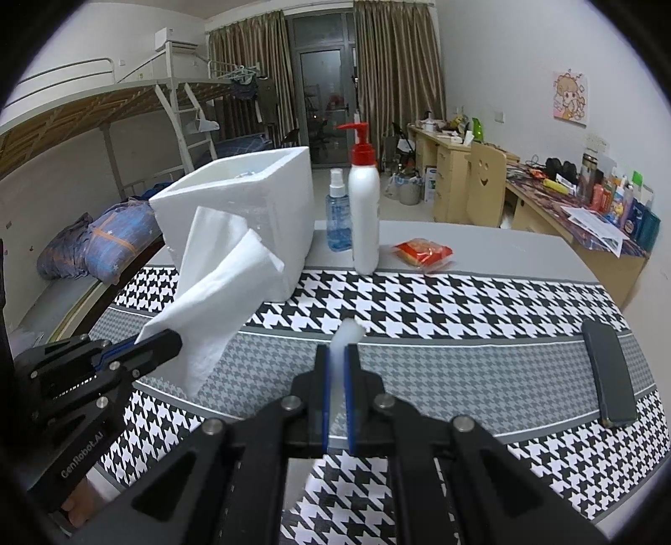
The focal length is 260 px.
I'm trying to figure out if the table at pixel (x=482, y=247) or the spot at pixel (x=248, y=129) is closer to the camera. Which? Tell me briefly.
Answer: Pretty sure it's the table at pixel (x=482, y=247).
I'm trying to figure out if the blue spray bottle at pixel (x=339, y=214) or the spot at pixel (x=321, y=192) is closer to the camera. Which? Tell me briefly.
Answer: Pretty sure it's the blue spray bottle at pixel (x=339, y=214).
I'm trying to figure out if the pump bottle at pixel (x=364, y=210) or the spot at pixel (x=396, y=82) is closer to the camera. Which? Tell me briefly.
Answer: Pretty sure it's the pump bottle at pixel (x=364, y=210).
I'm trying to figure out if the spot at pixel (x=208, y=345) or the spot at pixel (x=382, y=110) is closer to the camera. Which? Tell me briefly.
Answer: Pretty sure it's the spot at pixel (x=208, y=345).
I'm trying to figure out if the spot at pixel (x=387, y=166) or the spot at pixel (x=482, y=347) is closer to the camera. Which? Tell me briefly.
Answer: Pretty sure it's the spot at pixel (x=482, y=347).
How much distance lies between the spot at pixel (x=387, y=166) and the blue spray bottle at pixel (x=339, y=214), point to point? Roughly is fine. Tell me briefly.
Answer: approx 3.2 metres
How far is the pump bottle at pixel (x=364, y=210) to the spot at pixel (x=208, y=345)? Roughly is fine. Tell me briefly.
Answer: About 0.2 metres apart.
